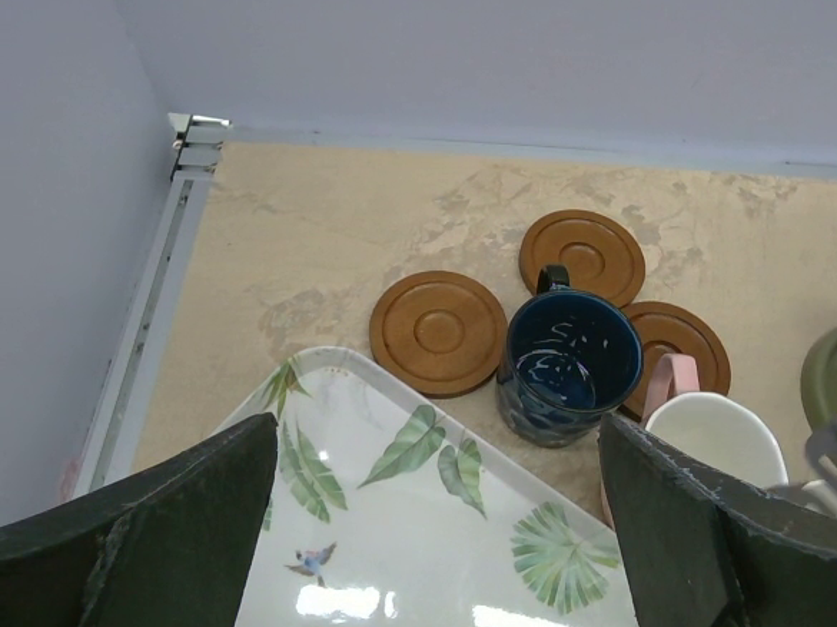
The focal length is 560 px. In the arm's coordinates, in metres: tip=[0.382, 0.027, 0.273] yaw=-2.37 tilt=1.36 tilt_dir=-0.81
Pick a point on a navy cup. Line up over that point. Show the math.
Navy cup: pixel (570, 367)
Spot straight below the gripper: (426, 561)
Offset right in the picture ≈ 0.103 m
Offset up in the picture ≈ 0.133 m
Picture right, in the arm's axes = (cos(yaw), sin(yaw)) = (cos(-2.37), sin(-2.37)) = (-0.717, -0.697)
Picture up, in the arm's axes = (-sin(yaw), cos(yaw)) = (0.697, -0.717)
Move = offset right × picture right + offset up × picture up = 0.103 × (-0.717, -0.697) + 0.133 × (0.697, -0.717) = (0.019, -0.167) m
Target = tip + move = (0.382, 0.027) + (0.019, -0.167) = (0.401, -0.140) m
Length of the move = √(0.019² + (-0.167)²) = 0.168 m
Lined up before the move (within 0.02 m)? 0.168 ≥ 0.02, so no
